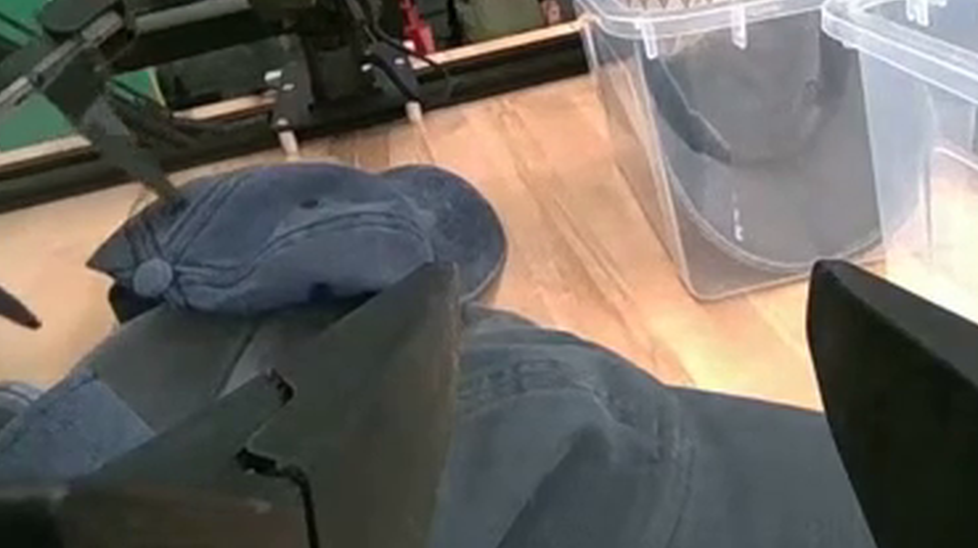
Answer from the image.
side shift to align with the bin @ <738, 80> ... 6 centimeters to the right
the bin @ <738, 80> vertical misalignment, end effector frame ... 5 centimeters down
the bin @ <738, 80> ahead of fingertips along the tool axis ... 27 centimeters
